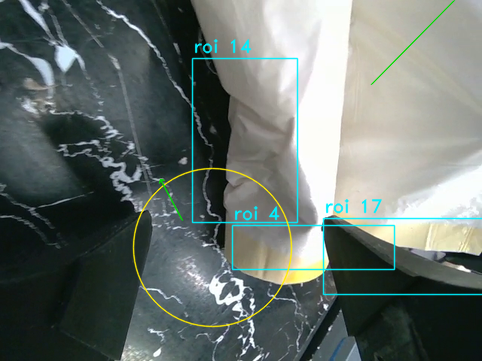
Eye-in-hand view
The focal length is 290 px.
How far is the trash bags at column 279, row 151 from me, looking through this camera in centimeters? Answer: 14.3 cm.
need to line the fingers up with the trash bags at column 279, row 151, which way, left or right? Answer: Right.
